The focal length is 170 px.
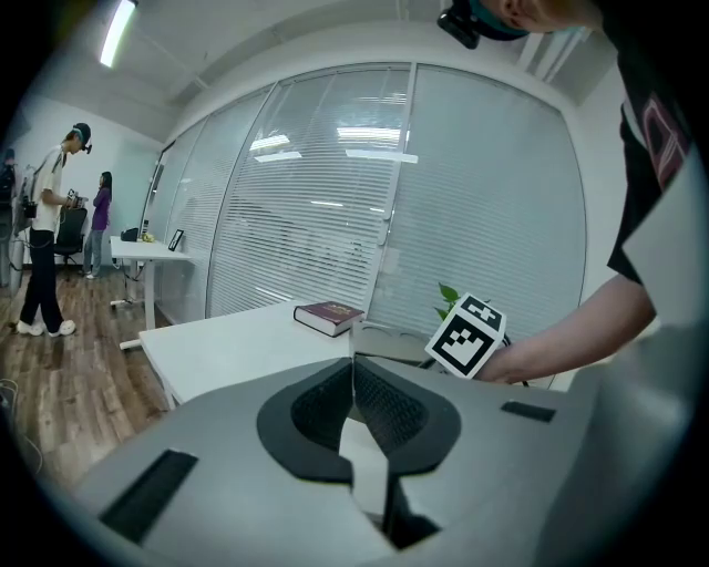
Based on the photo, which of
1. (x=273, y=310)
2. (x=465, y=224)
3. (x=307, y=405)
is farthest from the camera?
(x=465, y=224)

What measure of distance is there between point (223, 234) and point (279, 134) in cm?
72.9

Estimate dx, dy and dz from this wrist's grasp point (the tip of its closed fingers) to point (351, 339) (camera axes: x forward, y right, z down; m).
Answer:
(0.271, -0.013, 0.085)

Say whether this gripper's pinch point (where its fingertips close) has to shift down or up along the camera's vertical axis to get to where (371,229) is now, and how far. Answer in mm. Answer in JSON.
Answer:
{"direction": "up", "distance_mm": 267}

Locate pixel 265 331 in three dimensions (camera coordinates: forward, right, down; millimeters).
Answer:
(380, -221, 127)

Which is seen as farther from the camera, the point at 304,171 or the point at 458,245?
the point at 304,171

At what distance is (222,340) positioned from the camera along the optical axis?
0.917ft

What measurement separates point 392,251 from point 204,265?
123.9cm

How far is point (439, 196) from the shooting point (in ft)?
1.999

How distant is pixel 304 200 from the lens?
74.9 cm

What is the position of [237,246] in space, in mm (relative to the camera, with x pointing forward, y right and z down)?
(861, -685, -205)

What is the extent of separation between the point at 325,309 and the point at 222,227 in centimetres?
95.1

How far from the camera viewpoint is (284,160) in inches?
30.70

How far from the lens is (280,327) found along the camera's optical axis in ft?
1.419

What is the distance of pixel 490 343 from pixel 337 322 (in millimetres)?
372

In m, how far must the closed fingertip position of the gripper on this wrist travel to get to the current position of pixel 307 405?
0.055

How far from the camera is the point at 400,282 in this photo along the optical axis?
65.8 cm

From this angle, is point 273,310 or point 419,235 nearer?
point 273,310

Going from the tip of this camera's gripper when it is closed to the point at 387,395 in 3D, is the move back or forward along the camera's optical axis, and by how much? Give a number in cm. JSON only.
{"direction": "back", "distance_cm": 3.6}

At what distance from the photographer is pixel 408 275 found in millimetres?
650

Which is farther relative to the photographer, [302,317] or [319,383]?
[302,317]

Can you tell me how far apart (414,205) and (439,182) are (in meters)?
0.158

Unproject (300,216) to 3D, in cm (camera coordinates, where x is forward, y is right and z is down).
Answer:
(75.4, -25.5, -31.1)

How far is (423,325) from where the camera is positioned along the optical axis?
63.9 cm

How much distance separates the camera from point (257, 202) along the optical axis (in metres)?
0.823

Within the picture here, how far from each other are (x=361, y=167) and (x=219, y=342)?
820mm

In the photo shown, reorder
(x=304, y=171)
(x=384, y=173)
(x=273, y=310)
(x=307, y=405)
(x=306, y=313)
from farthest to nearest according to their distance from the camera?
(x=304, y=171) > (x=384, y=173) > (x=273, y=310) > (x=306, y=313) > (x=307, y=405)
